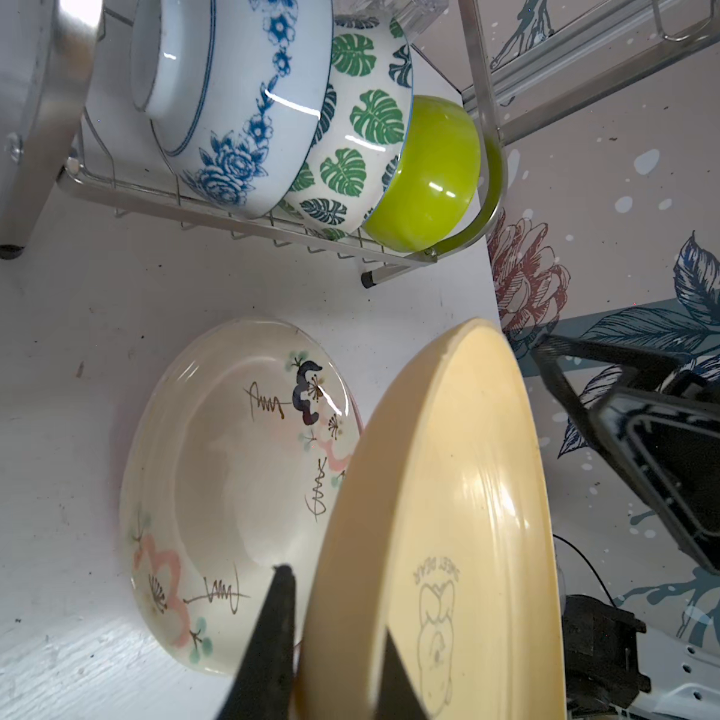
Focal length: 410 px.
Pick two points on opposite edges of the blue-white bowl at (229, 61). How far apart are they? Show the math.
Real size: about 7.9 cm
Edges: (139, 108), (320, 108)
Size in the image = 320 - 139 = 181 px
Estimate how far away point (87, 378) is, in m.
0.221
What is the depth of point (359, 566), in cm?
7.0
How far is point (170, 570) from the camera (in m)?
0.211
